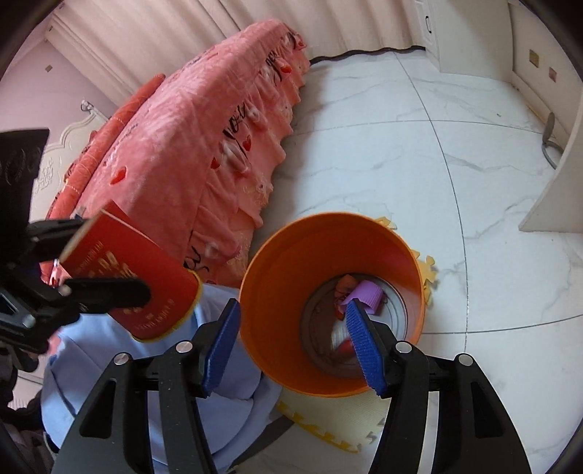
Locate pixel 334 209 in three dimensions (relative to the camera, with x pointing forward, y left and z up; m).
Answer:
(0.701, -0.140, 0.120)

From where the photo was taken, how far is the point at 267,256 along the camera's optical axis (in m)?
0.298

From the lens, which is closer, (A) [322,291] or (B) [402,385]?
(B) [402,385]

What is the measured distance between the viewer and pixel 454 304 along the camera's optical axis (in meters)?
0.442

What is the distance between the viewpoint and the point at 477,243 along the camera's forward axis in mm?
464

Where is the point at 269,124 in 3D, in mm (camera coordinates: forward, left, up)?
(723, 74, 444)

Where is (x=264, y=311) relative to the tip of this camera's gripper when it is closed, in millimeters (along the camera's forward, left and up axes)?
(199, 40, -60)

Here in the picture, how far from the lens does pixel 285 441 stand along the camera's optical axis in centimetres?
42.9

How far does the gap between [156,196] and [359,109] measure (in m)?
0.926

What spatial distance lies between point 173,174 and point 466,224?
752 millimetres

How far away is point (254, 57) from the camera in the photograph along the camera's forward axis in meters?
0.589

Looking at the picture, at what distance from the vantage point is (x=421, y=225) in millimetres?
559

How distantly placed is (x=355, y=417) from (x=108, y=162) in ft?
3.254

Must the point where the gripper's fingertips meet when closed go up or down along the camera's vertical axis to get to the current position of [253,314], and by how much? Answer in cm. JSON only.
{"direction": "down", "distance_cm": 5.4}

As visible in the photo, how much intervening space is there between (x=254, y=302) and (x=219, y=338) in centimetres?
21.8

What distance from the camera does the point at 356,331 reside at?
4.07 inches

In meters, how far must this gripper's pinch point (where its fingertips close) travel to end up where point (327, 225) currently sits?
0.188

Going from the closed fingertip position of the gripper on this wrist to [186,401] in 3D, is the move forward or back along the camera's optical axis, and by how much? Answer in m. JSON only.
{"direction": "back", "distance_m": 0.080}

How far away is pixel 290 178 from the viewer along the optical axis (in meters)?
0.835

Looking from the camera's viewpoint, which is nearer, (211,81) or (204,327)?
(204,327)

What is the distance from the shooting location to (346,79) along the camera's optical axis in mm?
1019

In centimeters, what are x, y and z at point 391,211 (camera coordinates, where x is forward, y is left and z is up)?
(61.7, -29.8, 10.7)

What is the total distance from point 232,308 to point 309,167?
793mm

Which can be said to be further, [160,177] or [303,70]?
[303,70]

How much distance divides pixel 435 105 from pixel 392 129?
0.294 m

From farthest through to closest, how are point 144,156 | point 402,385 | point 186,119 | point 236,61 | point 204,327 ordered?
1. point 236,61
2. point 186,119
3. point 144,156
4. point 204,327
5. point 402,385

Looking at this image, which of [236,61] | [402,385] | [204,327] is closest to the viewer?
[402,385]
